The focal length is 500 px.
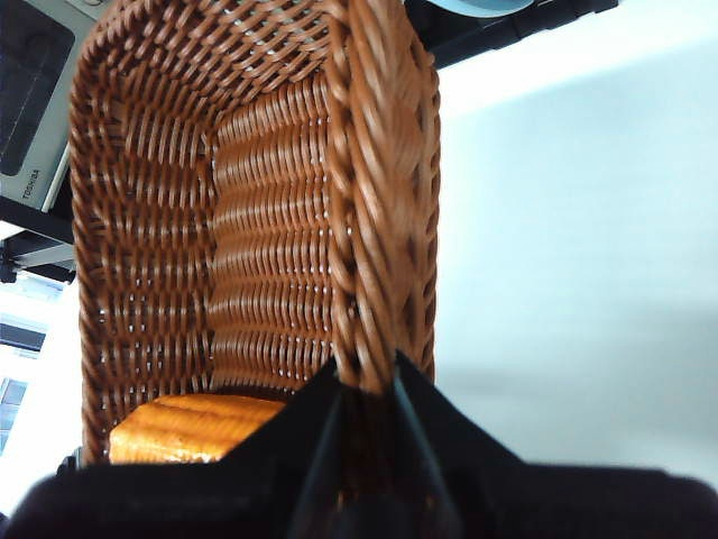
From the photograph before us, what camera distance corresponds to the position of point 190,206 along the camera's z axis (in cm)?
25.5

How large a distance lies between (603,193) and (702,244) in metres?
0.068

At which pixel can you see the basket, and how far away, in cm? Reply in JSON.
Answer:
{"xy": [270, 225], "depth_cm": 22.8}

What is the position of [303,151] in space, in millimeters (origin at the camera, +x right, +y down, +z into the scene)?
(-28, -50, 217)

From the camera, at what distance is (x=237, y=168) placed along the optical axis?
0.247m

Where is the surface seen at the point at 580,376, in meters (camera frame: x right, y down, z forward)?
(0.124, 0.064, 0.297)

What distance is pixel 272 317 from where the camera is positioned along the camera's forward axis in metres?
0.223

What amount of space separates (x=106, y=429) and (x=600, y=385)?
0.837 ft

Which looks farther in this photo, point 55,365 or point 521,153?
point 55,365

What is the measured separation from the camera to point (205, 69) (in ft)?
0.743

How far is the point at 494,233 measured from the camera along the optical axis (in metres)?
0.373

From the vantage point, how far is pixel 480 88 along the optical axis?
438 mm

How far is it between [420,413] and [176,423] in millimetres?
148

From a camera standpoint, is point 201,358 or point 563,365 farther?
point 563,365

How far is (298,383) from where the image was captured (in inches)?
8.23

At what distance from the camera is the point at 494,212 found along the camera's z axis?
1.248ft

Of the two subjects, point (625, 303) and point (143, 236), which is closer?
point (143, 236)

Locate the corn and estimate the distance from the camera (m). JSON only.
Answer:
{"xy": [191, 431], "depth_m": 0.203}

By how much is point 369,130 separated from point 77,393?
698 mm
